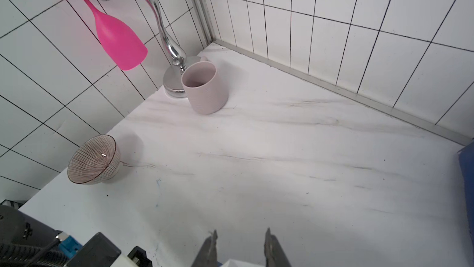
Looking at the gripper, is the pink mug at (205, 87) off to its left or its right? left
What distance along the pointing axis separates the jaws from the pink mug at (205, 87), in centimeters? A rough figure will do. roughly 40 cm
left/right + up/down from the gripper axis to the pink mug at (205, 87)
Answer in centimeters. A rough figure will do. 8 cm left, then 4 cm down
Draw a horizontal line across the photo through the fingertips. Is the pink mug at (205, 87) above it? yes
